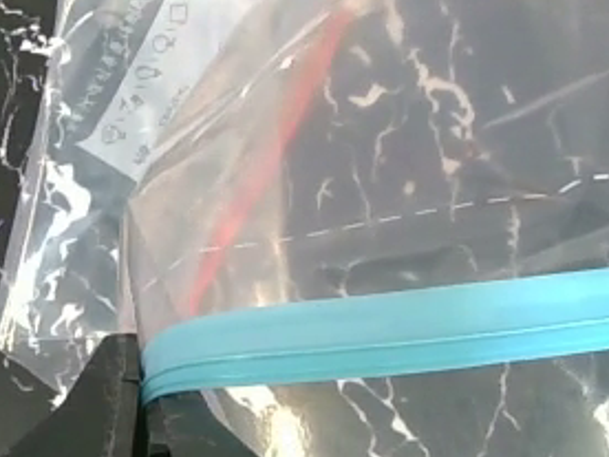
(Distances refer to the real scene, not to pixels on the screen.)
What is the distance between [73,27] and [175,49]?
2.28 inches

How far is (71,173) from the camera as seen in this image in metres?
0.44

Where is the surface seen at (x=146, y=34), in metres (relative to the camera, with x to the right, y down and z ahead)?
(-0.080, -0.099, 0.433)

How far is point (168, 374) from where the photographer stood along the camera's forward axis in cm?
12.4

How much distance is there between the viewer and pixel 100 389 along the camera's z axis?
116 millimetres

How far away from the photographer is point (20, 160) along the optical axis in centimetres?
44.6

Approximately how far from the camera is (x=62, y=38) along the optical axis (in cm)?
44.3

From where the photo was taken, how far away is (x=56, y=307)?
436 millimetres

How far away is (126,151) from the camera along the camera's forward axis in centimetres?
43.4

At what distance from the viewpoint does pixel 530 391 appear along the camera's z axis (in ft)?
1.31

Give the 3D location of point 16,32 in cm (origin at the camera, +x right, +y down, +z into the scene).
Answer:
(-15.6, -10.7, 45.2)

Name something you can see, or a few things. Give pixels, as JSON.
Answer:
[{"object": "zipper", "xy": [486, 319]}]

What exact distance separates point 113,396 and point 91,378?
1.0 cm
